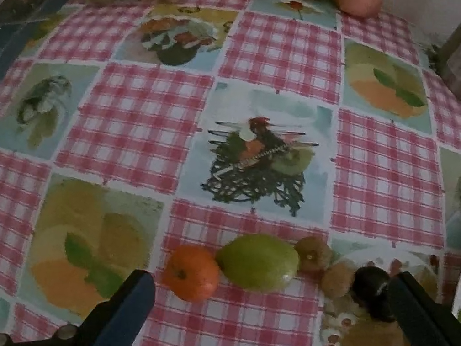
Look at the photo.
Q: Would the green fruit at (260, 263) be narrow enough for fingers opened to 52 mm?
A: yes
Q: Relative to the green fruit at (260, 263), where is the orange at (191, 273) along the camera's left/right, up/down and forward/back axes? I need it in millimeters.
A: left 41 mm, down 6 mm, back 7 mm
